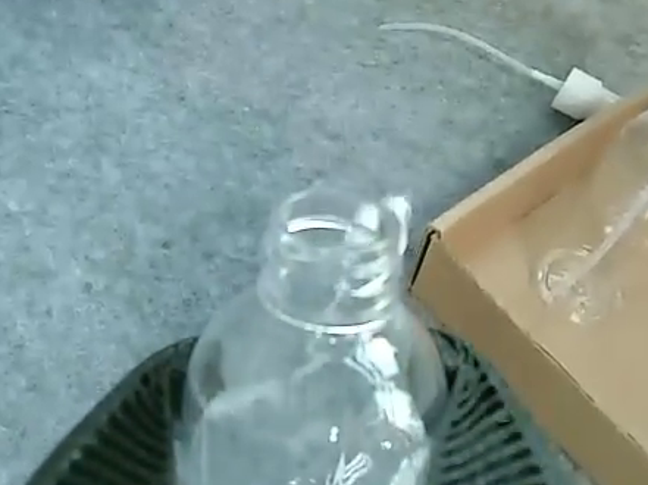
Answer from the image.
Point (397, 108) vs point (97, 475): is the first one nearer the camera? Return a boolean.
false
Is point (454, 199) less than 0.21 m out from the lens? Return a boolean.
false
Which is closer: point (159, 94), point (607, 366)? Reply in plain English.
Between point (607, 366) and point (159, 94), the nearer to the camera turns out to be point (607, 366).
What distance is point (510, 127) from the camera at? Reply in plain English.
Along the camera's viewing axis, point (510, 127) is 0.34 m out.
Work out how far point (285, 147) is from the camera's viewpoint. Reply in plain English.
The camera is separated from point (285, 147) by 0.31 m.
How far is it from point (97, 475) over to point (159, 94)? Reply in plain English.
The real-world distance between point (97, 475) and point (159, 94) is approximately 0.26 m.
